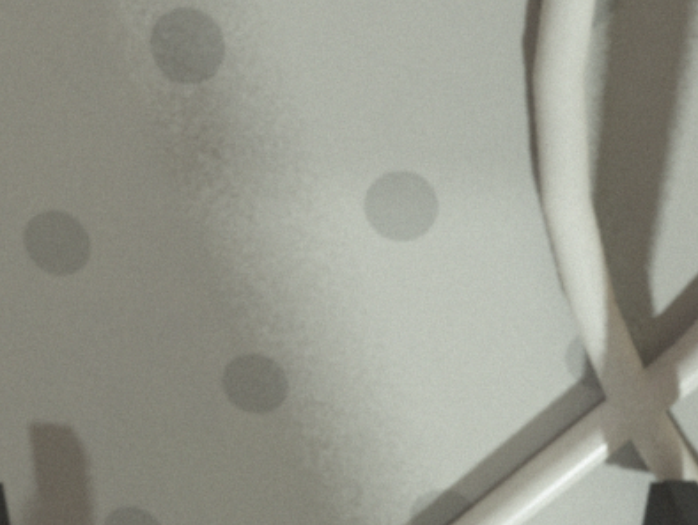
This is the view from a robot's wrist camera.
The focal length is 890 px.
Q1. closer to camera: the spot at pixel (317,45) or the spot at pixel (7,387)?
A1. the spot at pixel (317,45)

Q2. What depth would a depth sensor at the camera report for the spot at pixel (404,192)? Report lengths in centimetres. Roughly is fine. Spell it out.
A2. ten centimetres

Q3. Measure the spot at pixel (7,387) to the spot at pixel (186,288), straight line. Report lengths in centimetres. Roughly is fine. Spell it out.
A3. three centimetres

Q4. distance from camera to the spot at pixel (186,288)? Report lengths in centimetres. Roughly is fine. Spell it out.
A4. eleven centimetres

Q5. I'd like the distance from the camera to the spot at pixel (532,279). Report lengths in centimetres. Roughly is fine. Spell it out.
A5. eleven centimetres

Q6. Check whether the distance from the camera to the spot at pixel (401,446) exceeds 5 centimetres.
A6. yes

